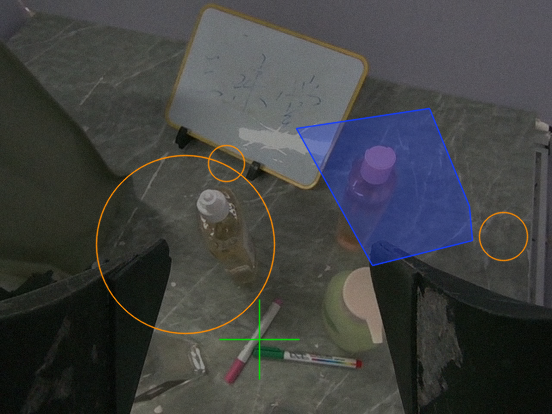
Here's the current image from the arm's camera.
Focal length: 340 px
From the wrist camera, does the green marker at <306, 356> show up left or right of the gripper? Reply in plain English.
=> With respect to the fingers, the green marker at <306, 356> is located on the right.
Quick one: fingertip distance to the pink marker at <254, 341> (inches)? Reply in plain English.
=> The pink marker at <254, 341> is located 13.5 inches from the end effector's fingertips.
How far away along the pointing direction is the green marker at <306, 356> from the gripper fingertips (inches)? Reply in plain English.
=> Along the tool axis, the green marker at <306, 356> sits beyond the tool tip by 1.7 inches.
